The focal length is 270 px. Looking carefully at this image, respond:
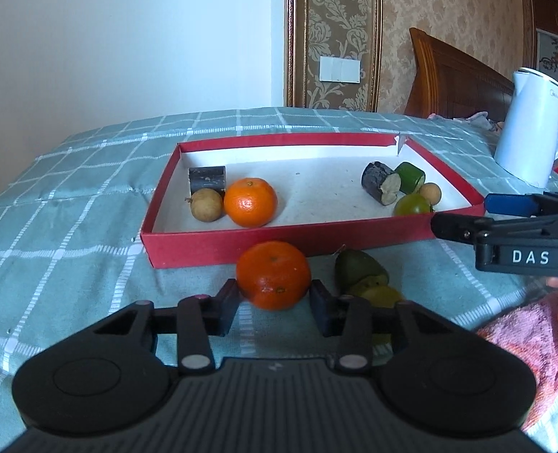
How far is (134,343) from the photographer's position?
2.52 inches

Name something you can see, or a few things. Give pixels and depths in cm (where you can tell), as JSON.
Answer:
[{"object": "green fruit", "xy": [358, 270], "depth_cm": 15.3}, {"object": "tangerine", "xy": [251, 202], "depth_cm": 20.4}, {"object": "wooden headboard", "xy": [459, 81], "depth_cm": 98.6}, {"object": "green tomato", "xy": [412, 204], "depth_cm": 21.1}, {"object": "pink towel", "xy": [527, 348]}, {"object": "red tray", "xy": [201, 247], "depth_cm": 17.2}]

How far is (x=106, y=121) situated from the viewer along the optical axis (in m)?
0.658

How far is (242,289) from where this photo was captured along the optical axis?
145mm

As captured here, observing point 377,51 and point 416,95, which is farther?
point 416,95

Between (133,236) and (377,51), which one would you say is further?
(377,51)

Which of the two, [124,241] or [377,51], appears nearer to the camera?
[124,241]

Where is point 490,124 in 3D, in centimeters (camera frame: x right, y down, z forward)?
(118.3, -55.6, 107.1)

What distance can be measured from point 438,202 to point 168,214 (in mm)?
269

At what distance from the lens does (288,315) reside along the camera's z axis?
157 mm

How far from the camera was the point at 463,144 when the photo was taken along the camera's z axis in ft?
1.587

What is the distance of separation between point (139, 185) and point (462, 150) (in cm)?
58.0

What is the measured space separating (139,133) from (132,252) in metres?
0.379

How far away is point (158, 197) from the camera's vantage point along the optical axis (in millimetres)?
212

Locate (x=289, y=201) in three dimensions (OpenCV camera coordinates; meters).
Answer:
(0.010, -0.024, 0.256)

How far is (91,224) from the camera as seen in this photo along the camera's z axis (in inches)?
8.72

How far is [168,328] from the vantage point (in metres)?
0.093

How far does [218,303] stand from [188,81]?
2.653 feet
